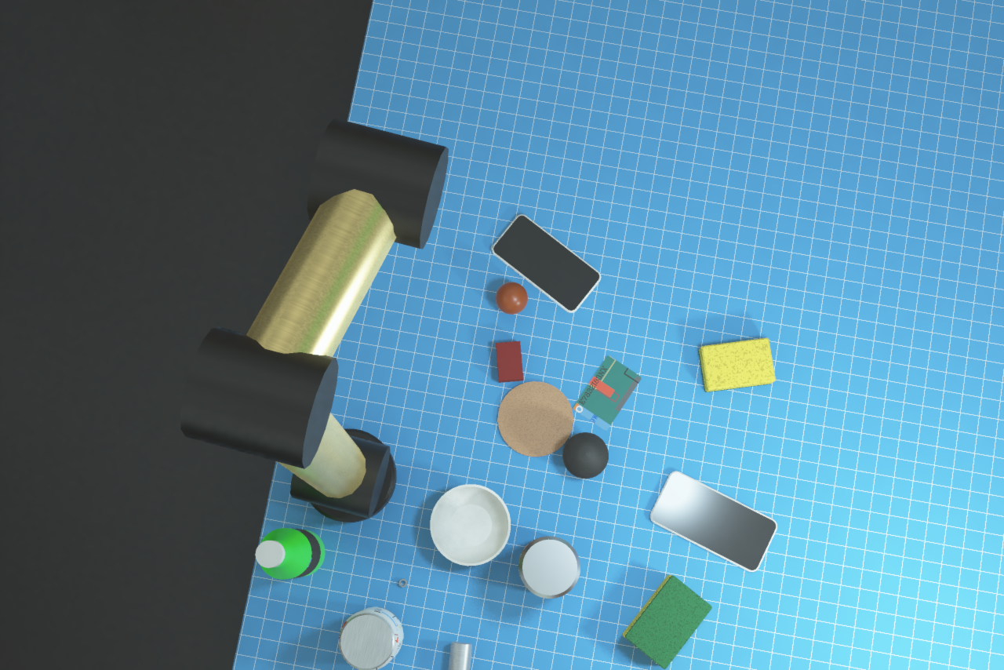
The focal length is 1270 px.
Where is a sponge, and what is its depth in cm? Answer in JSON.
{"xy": [667, 620], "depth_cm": 158.4}
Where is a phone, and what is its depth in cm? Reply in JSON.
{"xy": [714, 521], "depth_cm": 163.6}
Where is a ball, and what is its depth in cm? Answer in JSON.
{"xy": [585, 455], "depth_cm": 159.9}
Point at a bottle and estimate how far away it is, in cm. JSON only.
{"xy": [290, 553], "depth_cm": 146.0}
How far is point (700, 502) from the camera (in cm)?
164.0
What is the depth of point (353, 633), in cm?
152.0
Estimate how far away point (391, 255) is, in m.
1.703
